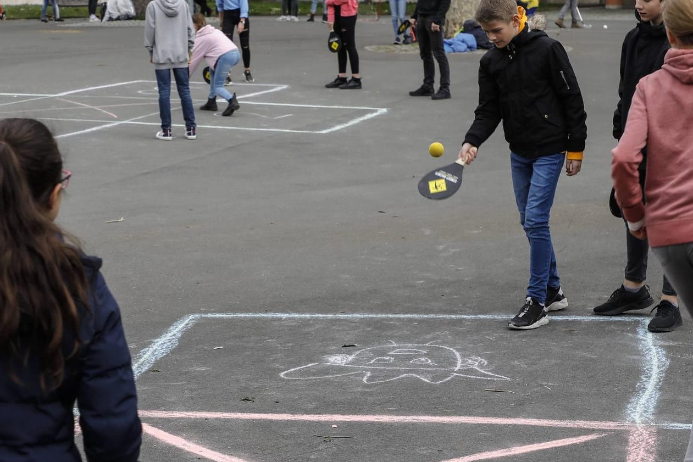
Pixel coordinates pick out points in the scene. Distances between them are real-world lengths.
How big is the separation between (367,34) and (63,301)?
26.1 meters

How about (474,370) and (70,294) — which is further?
(474,370)

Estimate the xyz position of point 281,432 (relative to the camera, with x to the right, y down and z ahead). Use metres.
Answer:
(-0.29, 0.90, 5.05)

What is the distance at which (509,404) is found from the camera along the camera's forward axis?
5.37 m

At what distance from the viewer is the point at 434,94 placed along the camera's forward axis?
16.7 m

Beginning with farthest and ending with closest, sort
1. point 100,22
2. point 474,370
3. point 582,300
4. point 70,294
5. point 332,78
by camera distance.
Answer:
point 100,22, point 332,78, point 582,300, point 474,370, point 70,294

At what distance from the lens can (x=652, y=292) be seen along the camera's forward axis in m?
7.31

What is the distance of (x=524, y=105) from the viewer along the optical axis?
6526 millimetres

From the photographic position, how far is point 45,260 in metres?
2.53

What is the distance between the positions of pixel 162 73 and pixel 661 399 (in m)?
8.96

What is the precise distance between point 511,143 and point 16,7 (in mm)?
40422

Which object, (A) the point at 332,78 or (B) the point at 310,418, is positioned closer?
(B) the point at 310,418

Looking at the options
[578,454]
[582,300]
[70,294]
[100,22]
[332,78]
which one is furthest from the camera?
[100,22]

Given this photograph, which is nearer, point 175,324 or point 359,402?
point 359,402

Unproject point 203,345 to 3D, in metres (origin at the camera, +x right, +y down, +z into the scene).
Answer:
(-0.81, 0.65, 6.39)

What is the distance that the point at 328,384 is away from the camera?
5687 mm

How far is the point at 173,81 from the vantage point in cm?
1933

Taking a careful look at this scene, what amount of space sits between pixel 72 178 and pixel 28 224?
9.19 metres

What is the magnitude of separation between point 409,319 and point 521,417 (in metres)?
1.75

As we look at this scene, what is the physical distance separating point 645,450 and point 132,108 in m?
12.3

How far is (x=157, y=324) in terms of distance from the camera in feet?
22.4

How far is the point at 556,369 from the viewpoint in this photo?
5856 millimetres

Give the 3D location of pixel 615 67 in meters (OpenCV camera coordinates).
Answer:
(4.81, -2.93, 20.15)
